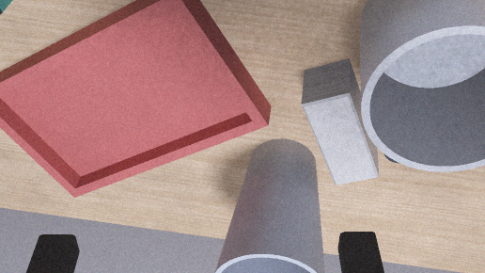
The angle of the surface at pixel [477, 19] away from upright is 0 degrees.
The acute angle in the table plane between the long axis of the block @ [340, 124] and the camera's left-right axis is 67 degrees.
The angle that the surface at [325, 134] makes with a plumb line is 90 degrees.
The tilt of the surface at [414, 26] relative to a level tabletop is 90 degrees.
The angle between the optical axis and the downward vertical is 42 degrees.
